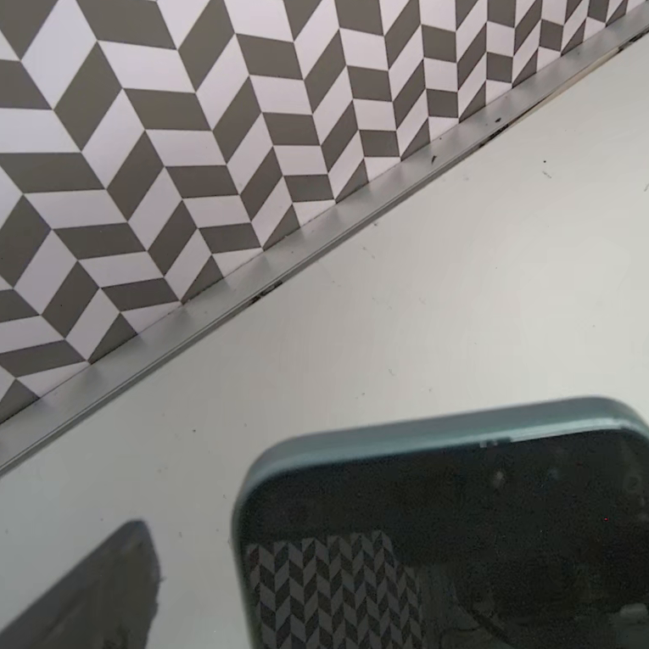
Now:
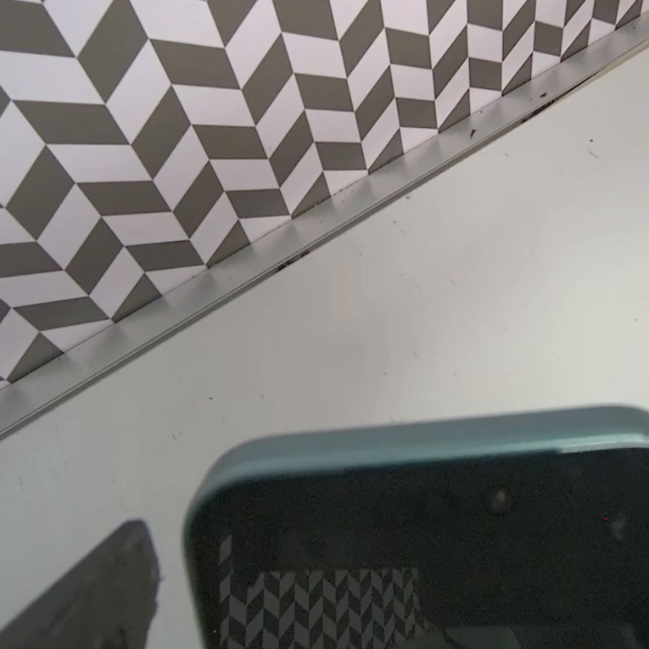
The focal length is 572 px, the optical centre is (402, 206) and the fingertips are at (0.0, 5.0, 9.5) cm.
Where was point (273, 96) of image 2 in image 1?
[242, 135]
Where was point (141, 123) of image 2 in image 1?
[115, 168]
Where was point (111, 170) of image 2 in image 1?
[87, 215]
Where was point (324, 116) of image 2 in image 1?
[291, 151]
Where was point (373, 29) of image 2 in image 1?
[336, 67]
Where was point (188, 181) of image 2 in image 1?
[162, 221]
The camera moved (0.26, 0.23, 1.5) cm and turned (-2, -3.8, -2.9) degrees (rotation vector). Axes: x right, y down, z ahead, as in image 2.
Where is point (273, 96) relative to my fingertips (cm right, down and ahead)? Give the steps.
Match in image 1: (242, 135)
Lens distortion: small, but non-square pixels can throw off triangulation
Estimated depth ≈ 26.1 cm
Right of the camera ≈ -5.9 cm
Down from the camera ≈ -4.7 cm
From the fingertips = (right, down, depth) − fingertips = (-5.9, -4.7, 26.1) − (0.0, 5.0, 9.5) = (-5.9, -9.7, 16.6) cm
Between the fingers? no
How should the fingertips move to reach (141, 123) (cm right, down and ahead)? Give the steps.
Match in image 1: (115, 168)
Lens distortion: small
With the camera's turn undone = (115, 168) rotated by (2, 3.8, 2.9) degrees = (163, 136)
Shift in x = 163 − 141 = 22 px
Pixels from centre = 163 − 402 = -239 px
Depth = (focal length × move right − pixels from centre × move ahead) ÷ shift = (572 × 0.26 − (-239) × 1.5) ÷ 22 = (148.72 − (-358.5)) ÷ 22 = 507.22 ÷ 22 = 23.1 cm
Right of the camera ≈ -10.6 cm
Down from the camera ≈ -3.1 cm
From the fingertips = (right, down, depth) − fingertips = (-10.6, -3.1, 23.1) − (0.0, 5.0, 9.5) = (-10.6, -8.1, 13.6) cm
Between the fingers? no
